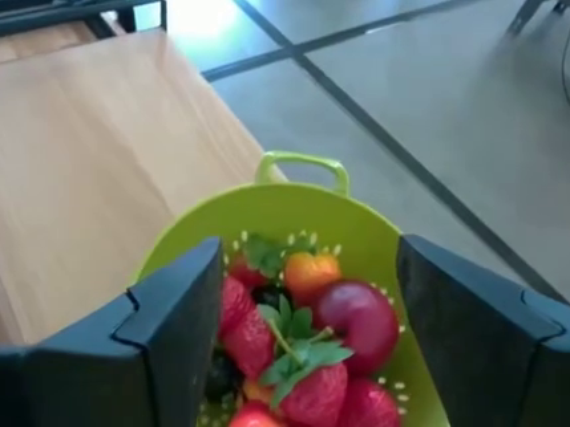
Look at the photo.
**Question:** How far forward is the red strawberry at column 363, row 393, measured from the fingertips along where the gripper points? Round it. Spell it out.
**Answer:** four centimetres

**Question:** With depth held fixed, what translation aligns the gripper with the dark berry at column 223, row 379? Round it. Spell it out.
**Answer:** four centimetres left, ten centimetres down

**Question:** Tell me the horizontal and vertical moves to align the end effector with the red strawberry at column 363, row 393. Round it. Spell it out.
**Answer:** three centimetres right, nine centimetres down

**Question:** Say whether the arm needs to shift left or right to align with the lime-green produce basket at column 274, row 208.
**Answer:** left

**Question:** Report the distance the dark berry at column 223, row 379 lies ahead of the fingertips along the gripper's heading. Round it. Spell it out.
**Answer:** six centimetres

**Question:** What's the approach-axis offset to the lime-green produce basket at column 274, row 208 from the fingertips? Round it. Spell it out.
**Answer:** thirteen centimetres

